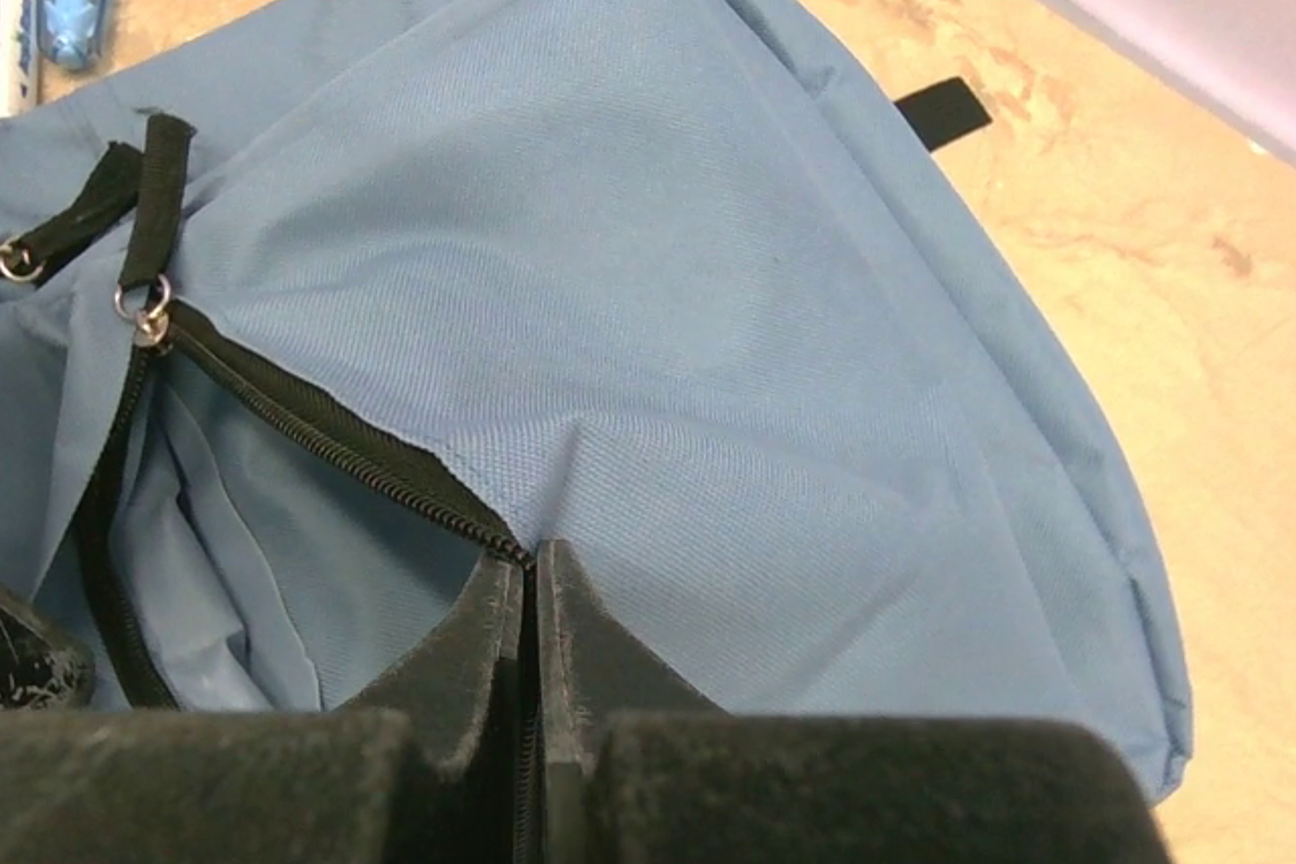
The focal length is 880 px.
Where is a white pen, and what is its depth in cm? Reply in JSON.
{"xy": [7, 86], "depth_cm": 29.2}
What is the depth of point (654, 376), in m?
0.203
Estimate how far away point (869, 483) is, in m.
0.212
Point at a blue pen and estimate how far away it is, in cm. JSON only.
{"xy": [72, 17], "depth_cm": 30.2}
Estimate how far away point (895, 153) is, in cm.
25.6
